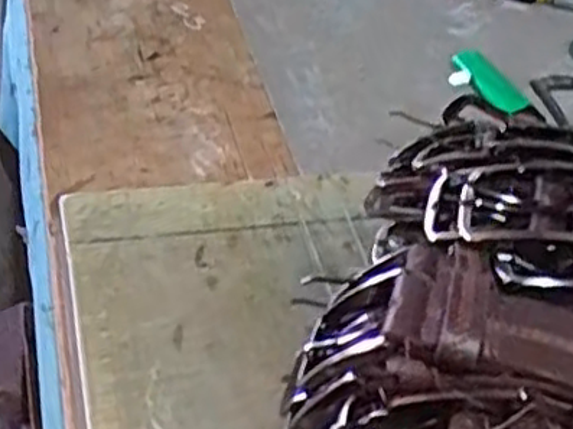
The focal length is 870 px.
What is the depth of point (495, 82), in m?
0.61
